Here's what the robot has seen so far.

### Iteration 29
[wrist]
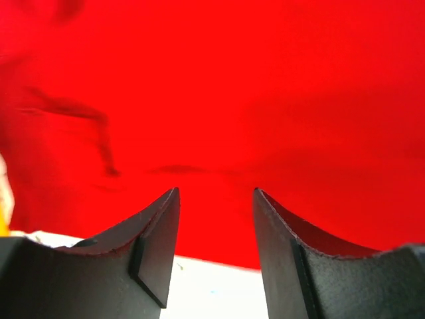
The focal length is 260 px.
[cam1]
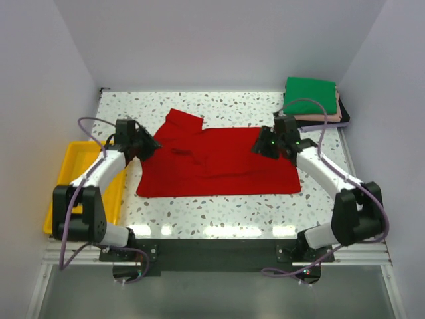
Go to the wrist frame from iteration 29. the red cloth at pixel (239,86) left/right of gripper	right

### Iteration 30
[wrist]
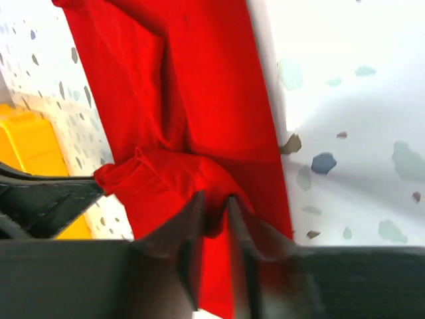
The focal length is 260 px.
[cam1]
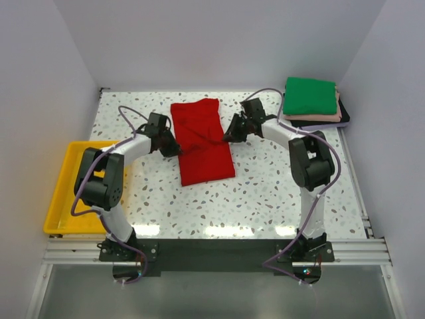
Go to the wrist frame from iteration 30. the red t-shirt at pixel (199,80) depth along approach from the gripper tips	5.9 cm
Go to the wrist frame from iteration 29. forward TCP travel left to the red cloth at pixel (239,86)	12.1 cm
